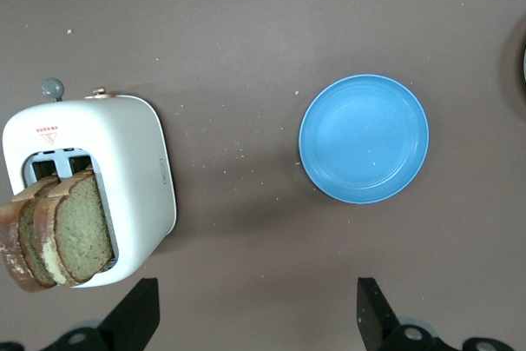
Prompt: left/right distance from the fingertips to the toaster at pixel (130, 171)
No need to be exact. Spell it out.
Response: seventeen centimetres to the left

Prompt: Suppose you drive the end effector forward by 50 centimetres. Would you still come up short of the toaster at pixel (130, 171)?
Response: no

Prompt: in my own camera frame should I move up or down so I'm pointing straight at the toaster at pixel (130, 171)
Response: up

